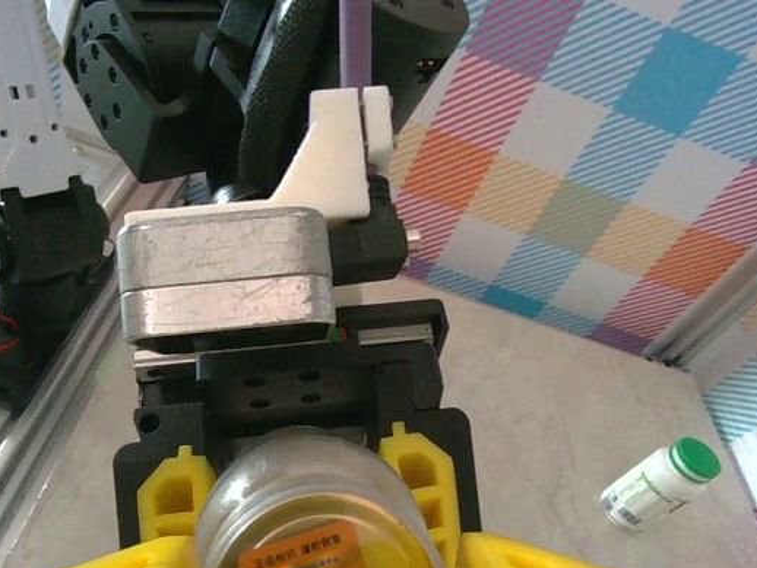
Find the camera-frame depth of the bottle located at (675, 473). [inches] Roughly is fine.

Approximately 20 in.

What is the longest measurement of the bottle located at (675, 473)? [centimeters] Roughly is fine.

Approximately 11 cm.

